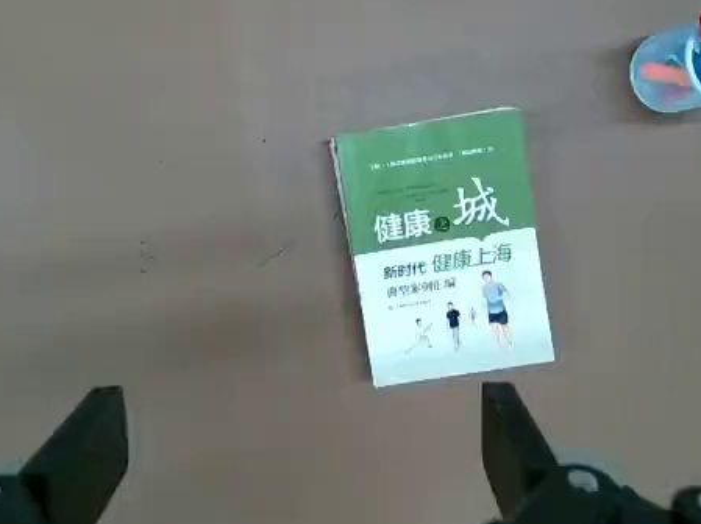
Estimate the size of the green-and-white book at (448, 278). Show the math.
Actual size ≈ 24.3 cm
Opposite edges: (424, 120), (463, 376)
Size in the image = √((463 − 424)² + (376 − 120)²) = 259 px
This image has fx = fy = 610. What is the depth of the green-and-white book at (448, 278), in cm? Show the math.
Depth = focal length × actual size ÷ size in the image = 610 × 24.3 ÷ 259 = 57.2 cm
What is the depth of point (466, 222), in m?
0.56
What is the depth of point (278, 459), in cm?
60.1
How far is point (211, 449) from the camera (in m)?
0.60
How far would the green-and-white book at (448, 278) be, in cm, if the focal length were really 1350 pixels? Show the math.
Depth = focal length × actual size ÷ size in the image = 1350 × 24.3 ÷ 259 = 126.7 cm
